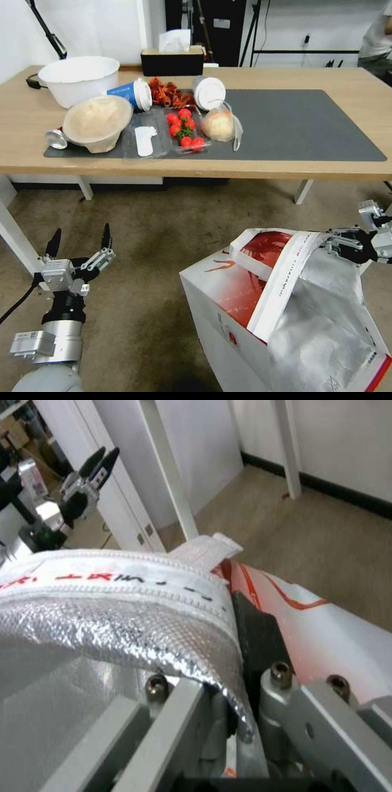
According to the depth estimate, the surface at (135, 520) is 128 cm from the camera.
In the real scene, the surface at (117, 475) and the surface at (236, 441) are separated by 70 cm, point to point.
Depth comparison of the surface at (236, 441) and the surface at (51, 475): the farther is the surface at (51, 475).
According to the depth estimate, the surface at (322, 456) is 105 cm from the camera.
